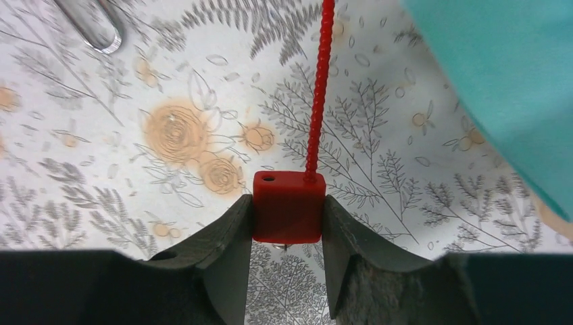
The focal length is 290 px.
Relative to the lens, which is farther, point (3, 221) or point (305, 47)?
point (3, 221)

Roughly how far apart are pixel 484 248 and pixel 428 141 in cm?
10.0

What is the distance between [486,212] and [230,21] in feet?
0.720

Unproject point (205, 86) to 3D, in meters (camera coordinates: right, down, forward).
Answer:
(-0.054, -0.051, 0.188)

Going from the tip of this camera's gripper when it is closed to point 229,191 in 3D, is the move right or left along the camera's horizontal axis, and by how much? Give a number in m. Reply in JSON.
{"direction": "left", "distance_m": 0.042}

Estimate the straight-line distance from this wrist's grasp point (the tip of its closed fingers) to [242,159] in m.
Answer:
0.067

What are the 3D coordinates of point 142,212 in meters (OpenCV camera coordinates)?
(-0.111, 0.035, 0.219)

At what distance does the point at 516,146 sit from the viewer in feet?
0.408

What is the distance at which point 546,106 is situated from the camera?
11.7cm

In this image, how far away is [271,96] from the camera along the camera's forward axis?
189mm

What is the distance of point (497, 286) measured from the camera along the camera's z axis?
0.105ft

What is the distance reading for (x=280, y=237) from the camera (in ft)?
0.447

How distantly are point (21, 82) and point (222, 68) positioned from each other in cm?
13.5

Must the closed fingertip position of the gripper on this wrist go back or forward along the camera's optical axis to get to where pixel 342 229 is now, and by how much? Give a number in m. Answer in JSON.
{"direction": "back", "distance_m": 0.052}

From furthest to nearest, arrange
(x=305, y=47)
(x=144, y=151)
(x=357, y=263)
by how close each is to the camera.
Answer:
1. (x=144, y=151)
2. (x=305, y=47)
3. (x=357, y=263)

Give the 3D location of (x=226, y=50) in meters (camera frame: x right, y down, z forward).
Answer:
(-0.039, -0.072, 0.181)

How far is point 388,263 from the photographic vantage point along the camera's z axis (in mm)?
67

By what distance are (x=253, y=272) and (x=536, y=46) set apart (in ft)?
0.719

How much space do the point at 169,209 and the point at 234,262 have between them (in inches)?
5.73

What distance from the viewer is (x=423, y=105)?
0.188 metres

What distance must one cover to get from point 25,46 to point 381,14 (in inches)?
8.76

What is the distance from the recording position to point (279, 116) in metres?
0.193

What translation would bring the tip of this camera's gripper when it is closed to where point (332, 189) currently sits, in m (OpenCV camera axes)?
(0.031, -0.002, 0.059)

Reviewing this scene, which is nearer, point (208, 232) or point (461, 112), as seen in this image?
point (208, 232)

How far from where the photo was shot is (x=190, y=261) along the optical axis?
69 millimetres

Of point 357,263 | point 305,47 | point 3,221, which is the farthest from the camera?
point 3,221
